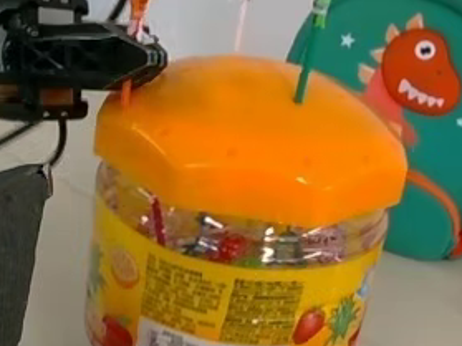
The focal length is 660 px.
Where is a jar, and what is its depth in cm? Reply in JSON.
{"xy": [245, 197], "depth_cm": 25.5}
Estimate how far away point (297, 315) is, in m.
0.28
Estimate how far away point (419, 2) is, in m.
0.63
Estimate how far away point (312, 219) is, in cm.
25.7
